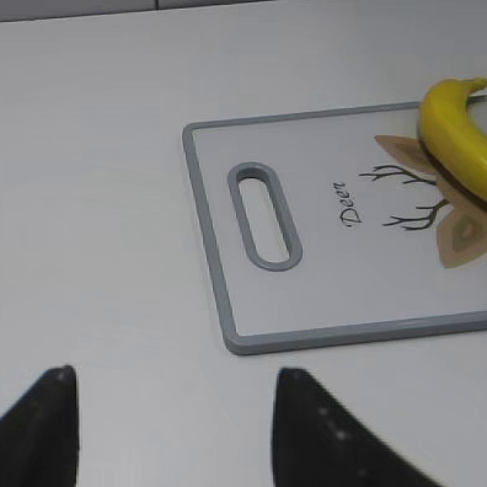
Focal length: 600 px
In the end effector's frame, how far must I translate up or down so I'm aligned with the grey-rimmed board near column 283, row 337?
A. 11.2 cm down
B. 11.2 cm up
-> A
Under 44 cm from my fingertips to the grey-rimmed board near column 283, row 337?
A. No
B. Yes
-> B
